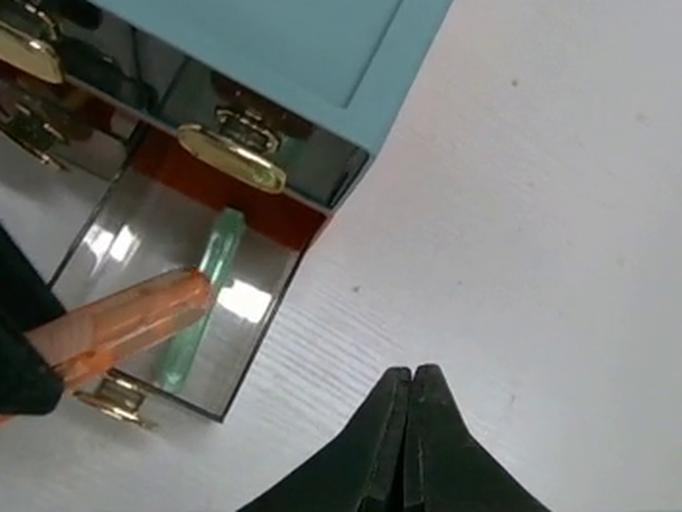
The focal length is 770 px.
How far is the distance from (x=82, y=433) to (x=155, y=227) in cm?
9.7

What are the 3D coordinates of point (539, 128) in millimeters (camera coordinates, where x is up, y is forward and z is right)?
(72, 426, 113)

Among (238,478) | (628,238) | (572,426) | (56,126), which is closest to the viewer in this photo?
(56,126)

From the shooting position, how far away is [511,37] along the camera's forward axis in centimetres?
43.5

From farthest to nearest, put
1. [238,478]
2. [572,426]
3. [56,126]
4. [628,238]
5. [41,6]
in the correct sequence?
[628,238] → [572,426] → [238,478] → [56,126] → [41,6]

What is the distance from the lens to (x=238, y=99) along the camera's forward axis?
0.249 m

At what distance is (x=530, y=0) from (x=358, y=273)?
0.651 ft

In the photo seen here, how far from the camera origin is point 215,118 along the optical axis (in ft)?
0.881

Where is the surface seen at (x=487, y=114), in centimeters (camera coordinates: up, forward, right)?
(7.8, 42.1, 8.2)

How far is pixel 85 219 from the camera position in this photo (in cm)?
36.4

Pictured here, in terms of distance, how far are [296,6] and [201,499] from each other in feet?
0.708

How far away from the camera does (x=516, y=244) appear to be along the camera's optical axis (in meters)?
0.406

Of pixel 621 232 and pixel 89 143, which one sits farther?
pixel 621 232

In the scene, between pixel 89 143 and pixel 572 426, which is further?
pixel 572 426

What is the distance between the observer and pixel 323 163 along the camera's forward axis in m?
0.263

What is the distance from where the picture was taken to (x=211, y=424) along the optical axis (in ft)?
1.161

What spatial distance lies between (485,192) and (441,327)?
0.260 ft

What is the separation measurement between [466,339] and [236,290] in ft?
0.385

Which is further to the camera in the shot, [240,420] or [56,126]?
[240,420]

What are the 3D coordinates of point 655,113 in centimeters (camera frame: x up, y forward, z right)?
(8.7, 44.6, 19.1)

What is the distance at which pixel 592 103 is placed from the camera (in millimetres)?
437

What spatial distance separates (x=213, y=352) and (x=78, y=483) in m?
0.079

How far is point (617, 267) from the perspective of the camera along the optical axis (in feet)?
1.364
